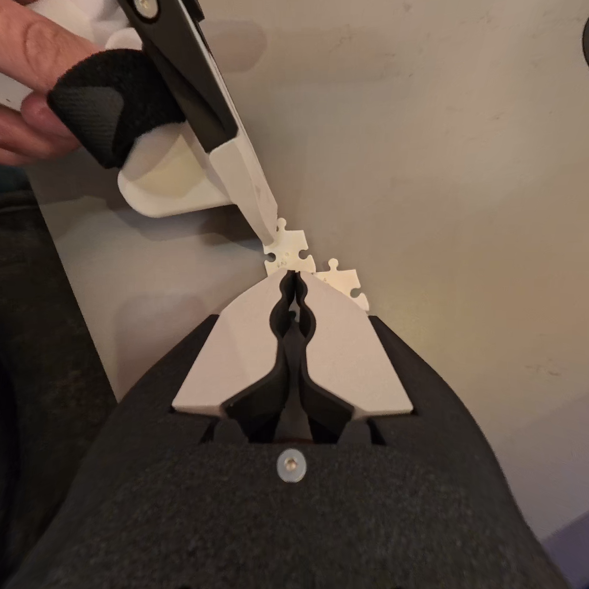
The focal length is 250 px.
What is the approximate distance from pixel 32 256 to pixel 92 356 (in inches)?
3.63

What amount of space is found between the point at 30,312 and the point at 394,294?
271mm

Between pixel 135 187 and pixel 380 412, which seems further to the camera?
pixel 135 187

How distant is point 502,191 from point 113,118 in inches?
8.08

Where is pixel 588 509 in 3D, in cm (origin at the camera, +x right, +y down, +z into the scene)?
(15.9, 11.6, 13.4)

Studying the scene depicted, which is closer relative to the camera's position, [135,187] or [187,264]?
[135,187]

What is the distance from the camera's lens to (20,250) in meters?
0.20

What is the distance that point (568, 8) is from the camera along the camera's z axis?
0.568 ft

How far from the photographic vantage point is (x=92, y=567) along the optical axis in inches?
1.47

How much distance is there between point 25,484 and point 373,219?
31.5 centimetres

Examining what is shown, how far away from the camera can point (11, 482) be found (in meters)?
0.18

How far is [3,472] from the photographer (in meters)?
0.18

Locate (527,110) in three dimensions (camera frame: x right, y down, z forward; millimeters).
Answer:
(153, -121, 163)

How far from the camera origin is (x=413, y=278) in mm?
149

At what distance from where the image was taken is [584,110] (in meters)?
0.16

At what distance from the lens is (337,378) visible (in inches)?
2.80

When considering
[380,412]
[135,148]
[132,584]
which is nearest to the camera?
[132,584]

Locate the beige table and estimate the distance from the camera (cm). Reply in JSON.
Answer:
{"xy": [446, 159], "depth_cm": 15.9}
